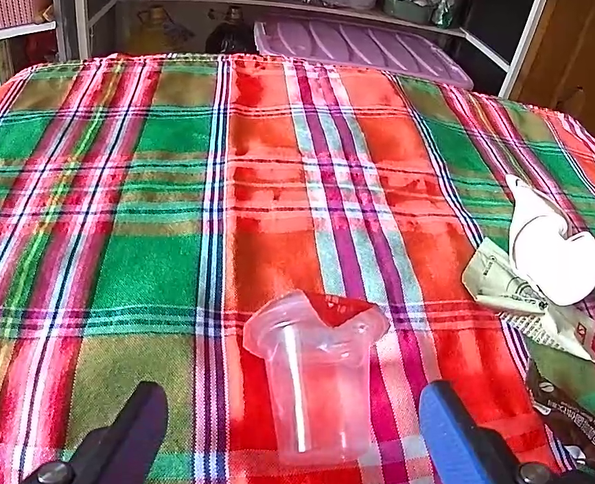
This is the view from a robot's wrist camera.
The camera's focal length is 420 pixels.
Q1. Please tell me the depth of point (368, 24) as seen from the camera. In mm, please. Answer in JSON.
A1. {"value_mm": 1084}

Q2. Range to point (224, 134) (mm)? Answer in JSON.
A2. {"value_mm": 240}

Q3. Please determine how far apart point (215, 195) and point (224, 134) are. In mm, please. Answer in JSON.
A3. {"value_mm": 57}

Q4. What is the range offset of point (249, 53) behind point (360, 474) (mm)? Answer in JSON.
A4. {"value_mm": 926}

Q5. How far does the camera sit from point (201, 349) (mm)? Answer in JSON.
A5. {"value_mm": 140}

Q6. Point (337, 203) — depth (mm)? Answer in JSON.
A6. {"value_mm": 207}

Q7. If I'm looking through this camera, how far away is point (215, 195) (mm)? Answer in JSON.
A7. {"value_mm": 200}

